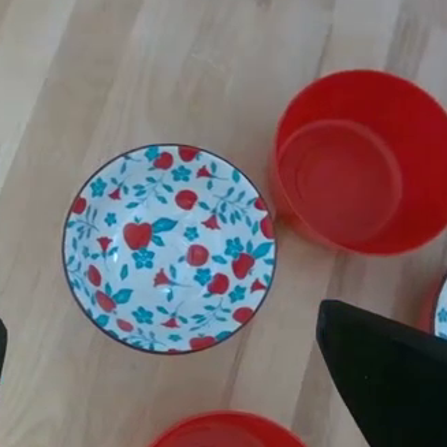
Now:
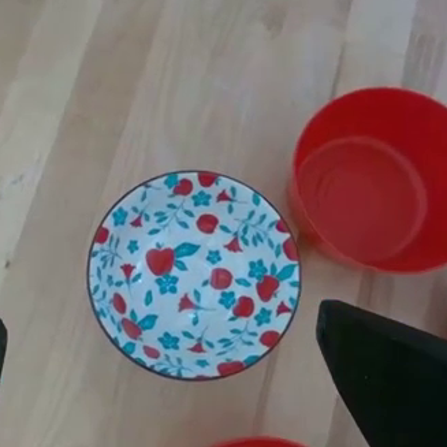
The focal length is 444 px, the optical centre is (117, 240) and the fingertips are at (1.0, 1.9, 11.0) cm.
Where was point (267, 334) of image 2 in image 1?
[240, 310]
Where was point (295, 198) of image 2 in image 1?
[275, 178]
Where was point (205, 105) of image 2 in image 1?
[190, 80]
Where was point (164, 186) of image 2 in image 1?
[144, 158]
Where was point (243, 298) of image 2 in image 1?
[218, 275]
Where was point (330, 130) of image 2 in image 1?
[312, 111]
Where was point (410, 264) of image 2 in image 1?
[383, 247]
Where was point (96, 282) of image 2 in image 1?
[71, 253]
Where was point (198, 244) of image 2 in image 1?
[176, 219]
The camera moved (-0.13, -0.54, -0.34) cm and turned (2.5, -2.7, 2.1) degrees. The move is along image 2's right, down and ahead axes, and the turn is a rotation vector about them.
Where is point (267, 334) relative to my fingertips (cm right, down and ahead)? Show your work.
Match in image 1: (240, 310)
Lens distortion: small
Corrected for the turn = (240, 310) rotated by (-2.5, 2.7, -2.1) degrees = (267, 326)
Shift in y = 326 - 334 = -8 px, too small to triangulate
Depth ≈ 24.7 cm
Right of the camera = (x - centre x) · depth / focal length = (267 - 117) · 24.7 / 444 = 8.3 cm
Down from the camera = (y - centre y) · depth / focal length = (334 - 240) · 24.7 / 444 = 5.2 cm
Offset = (right, down, depth) - fingertips = (8.3, 5.2, 24.7) - (1.0, 1.9, 11.0) = (7.3, 3.3, 13.7) cm
Would closing now pinch that exact spot? no
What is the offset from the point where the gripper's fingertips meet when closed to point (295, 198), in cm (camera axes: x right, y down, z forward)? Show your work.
Match in image 1: (275, 178)
Lens distortion: small
Corrected for the turn = (275, 178) rotated by (-2.5, 2.7, -2.1) degrees = (296, 191)
Shift in y = 191 - 198 = -7 px, too small to triangulate
Depth ≈ 28.2 cm
Right of the camera = (x - centre x) · depth / focal length = (295 - 117) · 28.2 / 444 = 11.3 cm
Down from the camera = (y - centre y) · depth / focal length = (198 - 240) · 28.2 / 444 = -2.7 cm
Offset = (right, down, depth) - fingertips = (11.3, -2.7, 28.2) - (1.0, 1.9, 11.0) = (10.3, -4.6, 17.2) cm
Would closing now pinch that exact spot? no
